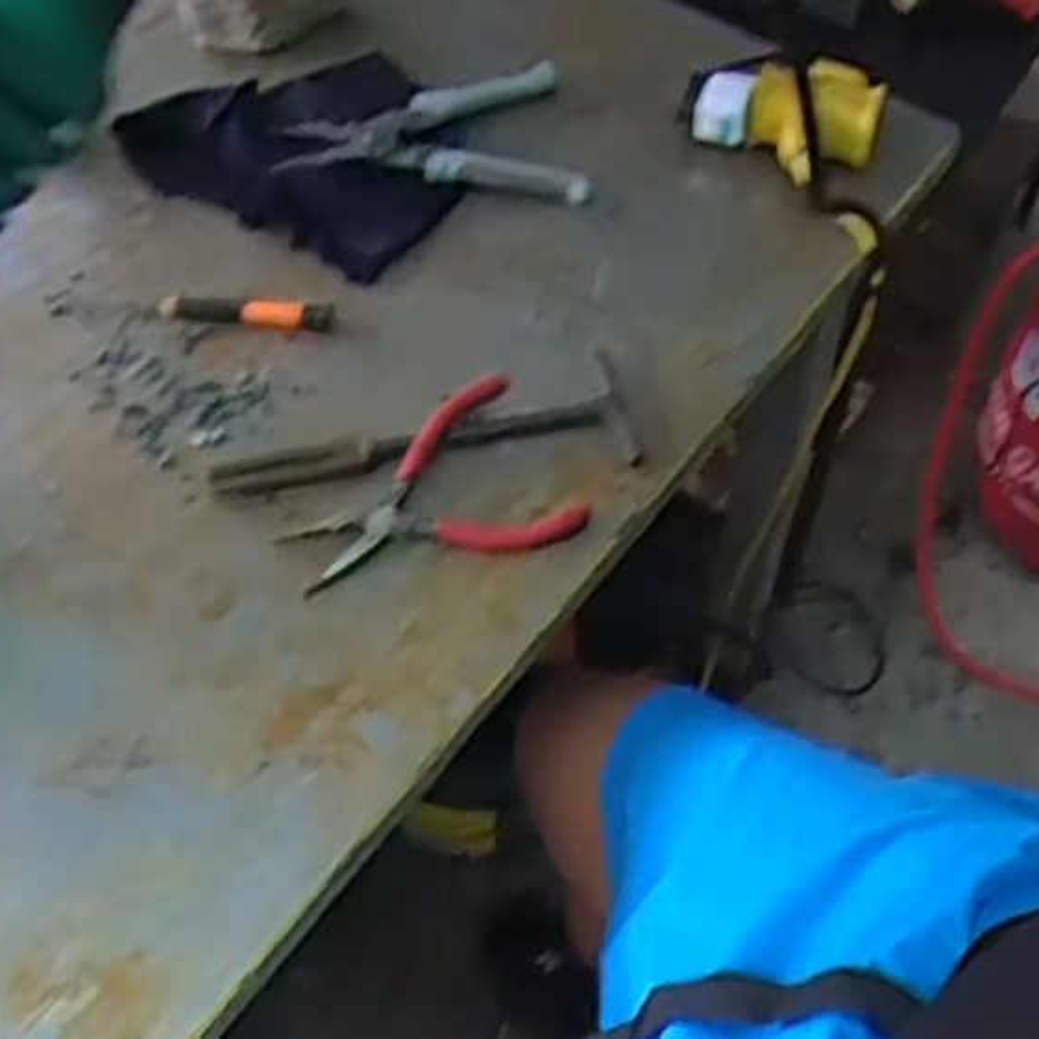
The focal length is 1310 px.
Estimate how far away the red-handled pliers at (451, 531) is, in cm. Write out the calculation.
Opposite edges: (276, 541), (589, 508)
True size across the view ~ 16.2 cm
Apparent size = sqrt((589 - 276)**2 + (541 - 508)**2) = 315 px
Depth = focal length * true size / apparent size = 1310 * 16.2 / 315 = 67.4 cm
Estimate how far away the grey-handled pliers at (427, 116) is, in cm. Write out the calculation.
Opposite edges: (275, 164), (588, 198)
True size across the view ~ 20.1 cm
Apparent size = sqrt((588 - 275)**2 + (198 - 164)**2) = 315 px
Depth = focal length * true size / apparent size = 1310 * 20.1 / 315 = 83.6 cm
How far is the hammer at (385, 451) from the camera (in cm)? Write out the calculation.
Opposite edges: (207, 474), (638, 437)
True size across the view ~ 23.0 cm
Apparent size = sqrt((638 - 207)**2 + (474 - 437)**2) = 433 px
Depth = focal length * true size / apparent size = 1310 * 23.0 / 433 = 69.6 cm
